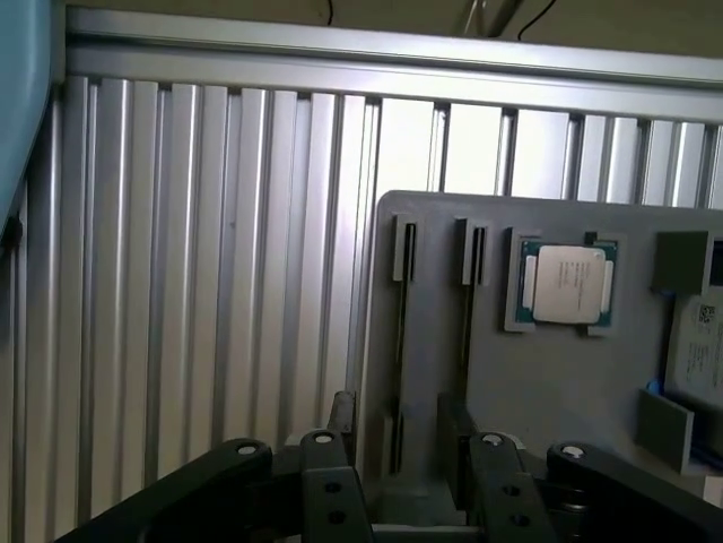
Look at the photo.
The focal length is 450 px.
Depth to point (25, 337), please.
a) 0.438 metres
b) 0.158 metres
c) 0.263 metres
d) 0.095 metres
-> c) 0.263 metres
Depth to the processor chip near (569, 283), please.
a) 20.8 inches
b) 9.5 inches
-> b) 9.5 inches
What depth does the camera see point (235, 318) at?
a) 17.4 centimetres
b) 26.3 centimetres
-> b) 26.3 centimetres
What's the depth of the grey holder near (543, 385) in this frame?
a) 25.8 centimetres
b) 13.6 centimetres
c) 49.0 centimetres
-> a) 25.8 centimetres
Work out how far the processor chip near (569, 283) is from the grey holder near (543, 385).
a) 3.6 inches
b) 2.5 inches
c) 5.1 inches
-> b) 2.5 inches
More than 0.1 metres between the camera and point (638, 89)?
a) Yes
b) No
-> a) Yes
